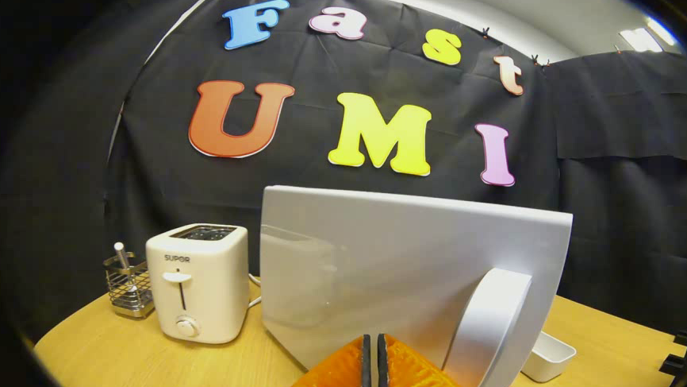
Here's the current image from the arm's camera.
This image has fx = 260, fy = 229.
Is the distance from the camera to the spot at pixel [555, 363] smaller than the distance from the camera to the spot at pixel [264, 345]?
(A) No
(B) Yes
(B)
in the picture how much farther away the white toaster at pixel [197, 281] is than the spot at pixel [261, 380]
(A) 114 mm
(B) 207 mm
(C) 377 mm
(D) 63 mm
(D)
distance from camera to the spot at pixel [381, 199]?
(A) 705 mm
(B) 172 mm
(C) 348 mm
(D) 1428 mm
(B)
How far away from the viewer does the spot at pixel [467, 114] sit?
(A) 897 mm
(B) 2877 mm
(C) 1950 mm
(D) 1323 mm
(A)
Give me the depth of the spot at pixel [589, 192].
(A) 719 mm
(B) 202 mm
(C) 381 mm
(A)
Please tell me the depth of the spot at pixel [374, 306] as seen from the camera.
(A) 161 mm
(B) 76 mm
(A)
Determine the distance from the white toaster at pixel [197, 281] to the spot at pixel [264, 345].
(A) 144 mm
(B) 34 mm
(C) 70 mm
(A)
